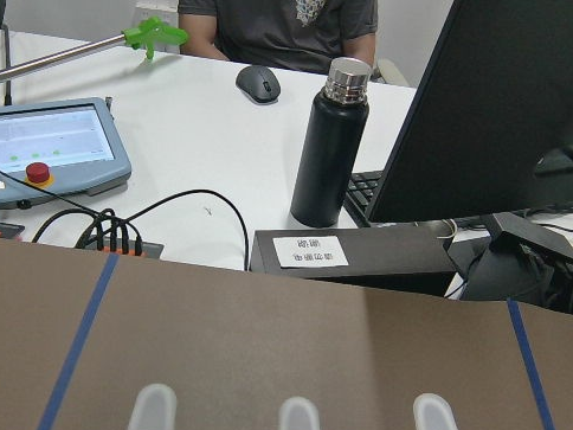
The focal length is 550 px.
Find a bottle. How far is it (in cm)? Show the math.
Position in the image: (340, 106)
Endpoints: (306, 135), (356, 149)
Span in pixels = √((356 - 306)² + (149 - 135)²) = 52 px
Real span ≈ 6.5 cm
Depth = focal length × real span / span in pixels = 550 × 6.5 / 52 = 68.8 cm
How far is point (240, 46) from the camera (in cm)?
132.8
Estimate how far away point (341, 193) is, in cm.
73.7
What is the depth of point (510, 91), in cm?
48.6
